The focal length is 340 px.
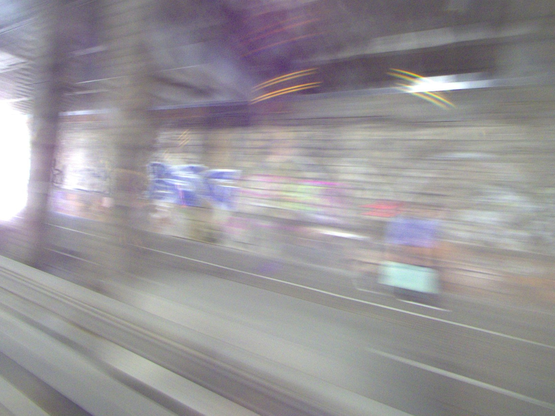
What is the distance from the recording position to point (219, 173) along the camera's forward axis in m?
10.6

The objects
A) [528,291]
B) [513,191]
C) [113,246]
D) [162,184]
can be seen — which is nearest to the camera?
[528,291]

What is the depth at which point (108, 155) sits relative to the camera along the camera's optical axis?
10.6 feet

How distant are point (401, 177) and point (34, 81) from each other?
23.2 ft

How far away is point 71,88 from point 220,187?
6.36 m

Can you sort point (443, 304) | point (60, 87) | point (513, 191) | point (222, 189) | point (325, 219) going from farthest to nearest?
point (222, 189), point (325, 219), point (513, 191), point (443, 304), point (60, 87)

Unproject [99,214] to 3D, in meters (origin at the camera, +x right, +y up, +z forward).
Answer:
(-1.75, -0.06, 3.27)

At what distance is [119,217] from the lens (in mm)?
3210

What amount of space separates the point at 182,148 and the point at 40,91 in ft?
24.3

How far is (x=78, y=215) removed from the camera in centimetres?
1389

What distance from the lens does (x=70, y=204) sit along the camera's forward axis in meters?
14.1

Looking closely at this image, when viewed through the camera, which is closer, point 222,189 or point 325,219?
point 325,219

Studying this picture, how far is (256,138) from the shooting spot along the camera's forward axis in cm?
997

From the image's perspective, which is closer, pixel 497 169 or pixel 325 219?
pixel 497 169

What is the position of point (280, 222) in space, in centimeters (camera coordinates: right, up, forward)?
(6, -37, 933)

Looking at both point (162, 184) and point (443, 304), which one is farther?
point (162, 184)

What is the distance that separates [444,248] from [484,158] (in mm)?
1951

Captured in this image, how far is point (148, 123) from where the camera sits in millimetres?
3389

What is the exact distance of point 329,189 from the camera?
29.0 ft

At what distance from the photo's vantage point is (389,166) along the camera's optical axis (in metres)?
8.18

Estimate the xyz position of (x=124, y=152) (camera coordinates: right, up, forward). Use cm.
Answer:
(-145, 51, 318)

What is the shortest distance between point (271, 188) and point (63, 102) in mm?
5985

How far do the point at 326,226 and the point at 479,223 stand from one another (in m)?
3.27
